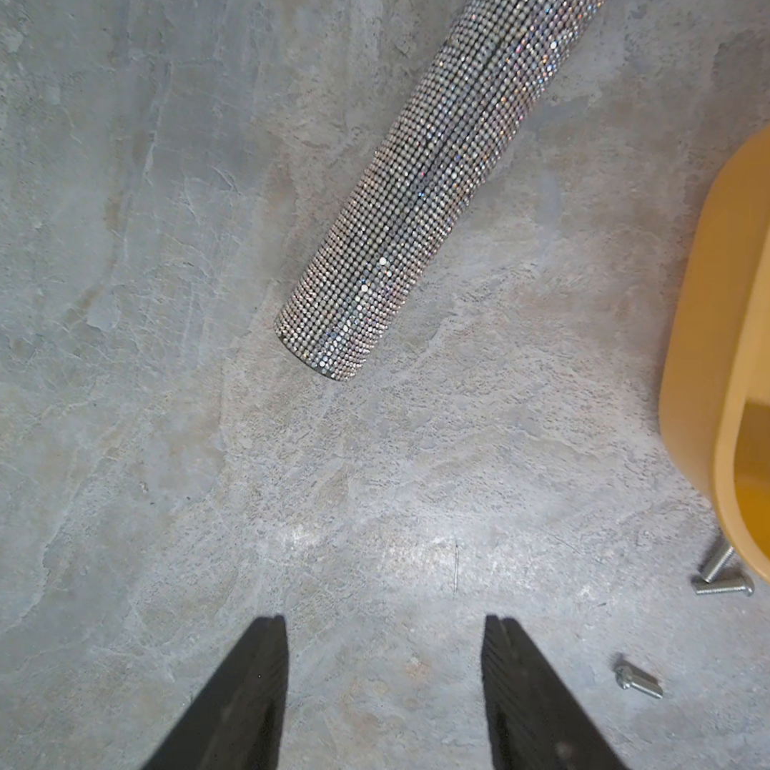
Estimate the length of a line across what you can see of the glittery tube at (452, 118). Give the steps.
Real size ≈ 3.6 cm
Edges: (413, 93), (503, 151)
Apparent size = √((503 - 413)² + (151 - 93)²) = 107 px
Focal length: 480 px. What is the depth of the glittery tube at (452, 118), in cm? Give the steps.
Depth = focal length × real size / apparent size = 480 × 3.6 / 107 = 16.1 cm
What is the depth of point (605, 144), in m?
0.190
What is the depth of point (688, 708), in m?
0.231
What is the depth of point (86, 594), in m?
0.243
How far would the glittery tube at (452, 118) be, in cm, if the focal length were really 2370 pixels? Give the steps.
Depth = focal length × real size / apparent size = 2370 × 3.6 / 107 = 79.7 cm
